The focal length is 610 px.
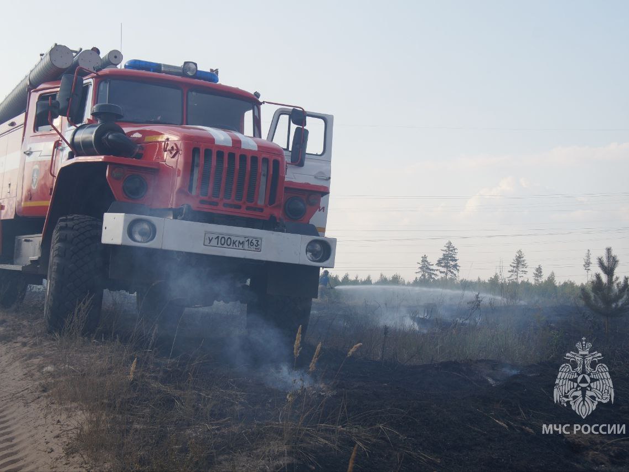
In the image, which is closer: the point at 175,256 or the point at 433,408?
the point at 433,408

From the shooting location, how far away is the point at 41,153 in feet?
26.4

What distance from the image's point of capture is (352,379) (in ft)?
19.7

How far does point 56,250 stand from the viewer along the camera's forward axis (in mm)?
6213

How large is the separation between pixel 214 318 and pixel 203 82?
394cm

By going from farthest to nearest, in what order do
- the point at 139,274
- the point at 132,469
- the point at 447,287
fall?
the point at 447,287
the point at 139,274
the point at 132,469

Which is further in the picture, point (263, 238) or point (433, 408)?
point (263, 238)

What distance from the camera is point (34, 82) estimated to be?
894 cm

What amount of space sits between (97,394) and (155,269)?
5.21 ft

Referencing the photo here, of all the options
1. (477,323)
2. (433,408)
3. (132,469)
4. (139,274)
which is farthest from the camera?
(477,323)

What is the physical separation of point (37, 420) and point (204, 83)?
454cm

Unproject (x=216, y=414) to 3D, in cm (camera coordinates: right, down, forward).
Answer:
(-73, 132, 455)

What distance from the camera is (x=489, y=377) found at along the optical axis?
6484mm

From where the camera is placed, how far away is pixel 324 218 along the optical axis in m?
7.65

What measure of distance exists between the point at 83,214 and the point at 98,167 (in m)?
0.57

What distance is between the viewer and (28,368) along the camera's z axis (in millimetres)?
5993

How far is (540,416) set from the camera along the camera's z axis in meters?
5.04

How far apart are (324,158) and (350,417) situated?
4.18 m

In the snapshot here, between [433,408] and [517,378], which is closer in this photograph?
[433,408]

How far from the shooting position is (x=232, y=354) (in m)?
6.58

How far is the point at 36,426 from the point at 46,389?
0.68m

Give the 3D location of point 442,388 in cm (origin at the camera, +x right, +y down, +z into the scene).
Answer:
(124, 148, 594)

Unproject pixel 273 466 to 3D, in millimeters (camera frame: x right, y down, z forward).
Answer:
(-250, 1395, 3703)
